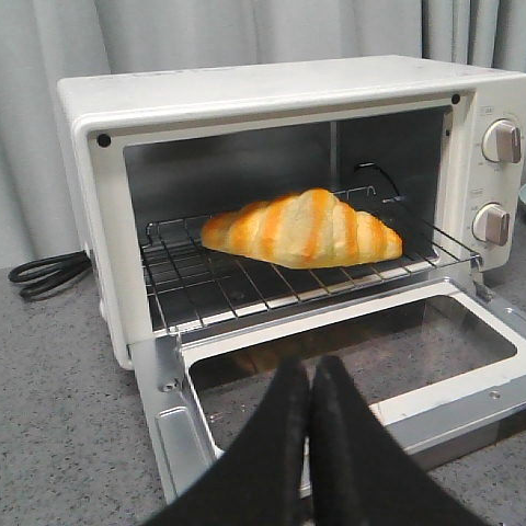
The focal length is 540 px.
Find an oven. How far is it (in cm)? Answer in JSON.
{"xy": [415, 141], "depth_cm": 49.4}
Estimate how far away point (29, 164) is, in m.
0.608
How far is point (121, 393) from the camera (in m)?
0.413
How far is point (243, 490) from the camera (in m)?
0.066
